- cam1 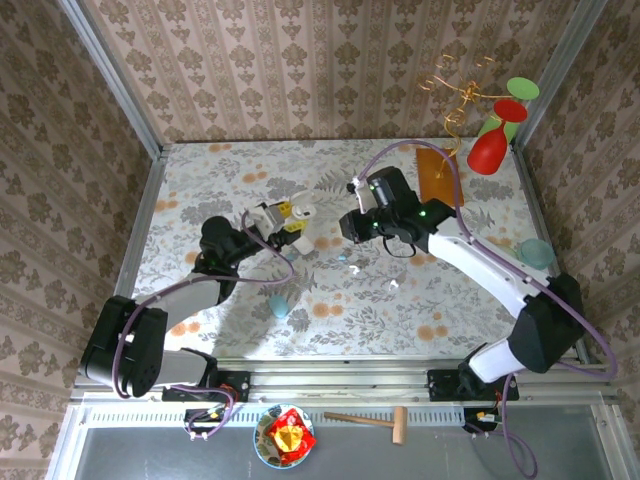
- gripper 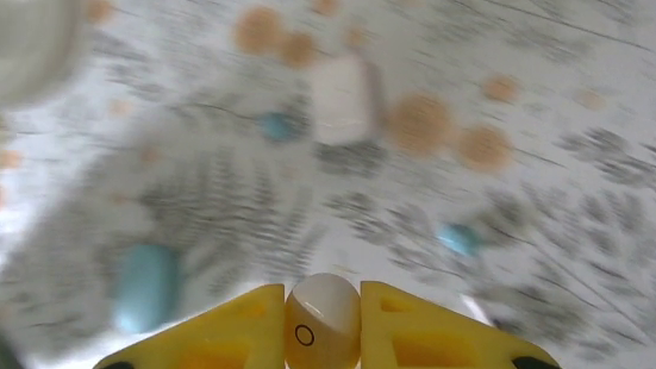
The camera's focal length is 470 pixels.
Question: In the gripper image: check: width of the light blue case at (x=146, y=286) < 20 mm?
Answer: no

